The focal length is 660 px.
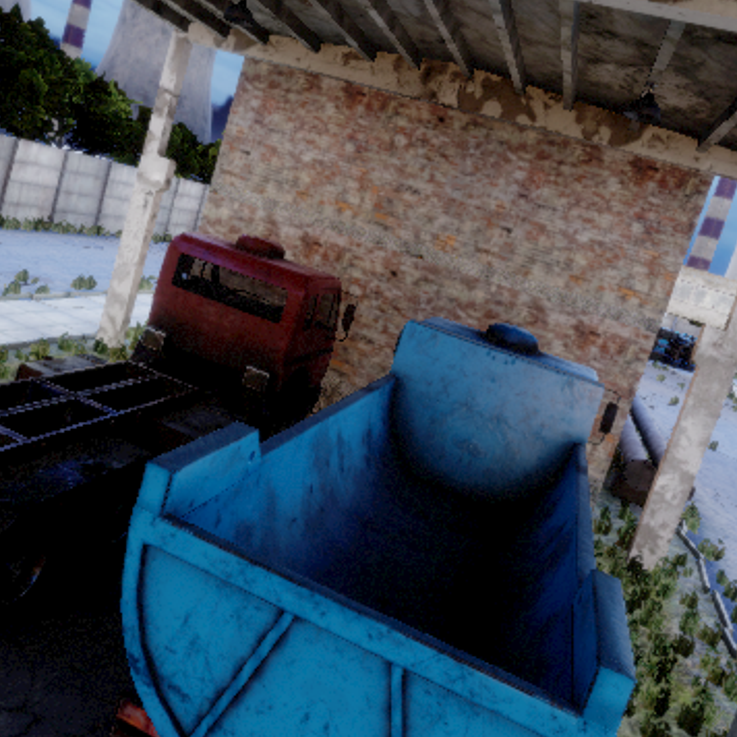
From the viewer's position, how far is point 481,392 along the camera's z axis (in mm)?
9113

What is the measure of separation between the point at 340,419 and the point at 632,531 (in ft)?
30.1

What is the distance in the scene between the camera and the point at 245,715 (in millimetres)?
4064

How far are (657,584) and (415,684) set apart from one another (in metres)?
10.6

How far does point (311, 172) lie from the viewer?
14.9 m

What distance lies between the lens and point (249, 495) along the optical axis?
5313 mm

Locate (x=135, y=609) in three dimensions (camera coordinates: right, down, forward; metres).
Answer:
(-1.39, 1.41, 4.15)

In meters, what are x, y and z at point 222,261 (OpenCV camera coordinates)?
(-2.57, -1.93, 11.60)

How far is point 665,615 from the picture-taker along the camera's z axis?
429 inches

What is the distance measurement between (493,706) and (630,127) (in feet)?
37.0

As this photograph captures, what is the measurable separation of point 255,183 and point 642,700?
40.8 feet

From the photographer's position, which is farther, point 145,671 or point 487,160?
point 487,160

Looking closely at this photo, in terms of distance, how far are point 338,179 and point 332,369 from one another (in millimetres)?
4371

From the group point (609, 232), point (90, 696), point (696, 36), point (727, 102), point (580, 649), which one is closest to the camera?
point (580, 649)

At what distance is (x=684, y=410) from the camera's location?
41.4 ft

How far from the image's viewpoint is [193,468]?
13.7ft

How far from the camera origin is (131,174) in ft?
113

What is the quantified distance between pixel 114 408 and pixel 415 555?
5016 mm

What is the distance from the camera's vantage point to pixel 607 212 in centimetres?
1318

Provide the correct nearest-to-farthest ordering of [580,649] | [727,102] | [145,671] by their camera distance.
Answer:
[580,649], [145,671], [727,102]

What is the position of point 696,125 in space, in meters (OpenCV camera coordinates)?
(5.80, -4.33, 11.23)

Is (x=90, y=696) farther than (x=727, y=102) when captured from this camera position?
No

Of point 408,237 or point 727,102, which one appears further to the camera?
point 408,237
